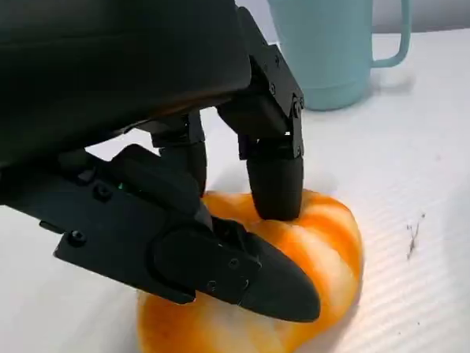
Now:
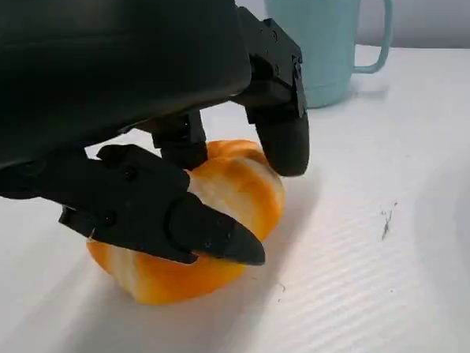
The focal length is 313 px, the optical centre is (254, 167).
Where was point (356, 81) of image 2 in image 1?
[377, 74]
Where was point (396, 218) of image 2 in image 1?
[424, 233]
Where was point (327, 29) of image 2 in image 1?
[337, 25]
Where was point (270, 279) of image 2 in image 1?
hidden
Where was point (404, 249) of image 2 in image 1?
[434, 271]
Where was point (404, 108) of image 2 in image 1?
[431, 102]
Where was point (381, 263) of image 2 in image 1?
[406, 288]
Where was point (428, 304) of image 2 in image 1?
[465, 341]
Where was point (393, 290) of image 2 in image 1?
[422, 322]
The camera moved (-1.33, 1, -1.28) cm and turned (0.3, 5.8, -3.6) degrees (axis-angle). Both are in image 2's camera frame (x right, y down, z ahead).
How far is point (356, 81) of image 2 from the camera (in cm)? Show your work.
In image 1: (377, 74)
Lens distortion: small
With the camera's turn undone = (377, 74) rotated by (-0.3, -5.8, 3.6) degrees = (347, 86)
Disparity in x = 347 - 356 = -9 px, too small to triangulate
Depth by eye ≈ 33.3 cm
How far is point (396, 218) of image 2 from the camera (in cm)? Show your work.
In image 1: (424, 233)
Lens distortion: small
With the camera's turn undone = (424, 233) rotated by (-0.3, -5.8, 3.6) degrees = (381, 241)
Disparity in y = 241 - 218 = 23 px
Pixels from centre = 241 - 167 = 74 px
Depth = (focal length * move down - pixels from centre * move ahead) / disparity = (313 * 1 - 74 * (-1.28)) / 23 = (313 - (-94.72)) / 23 = 407.72 / 23 = 17.7 cm
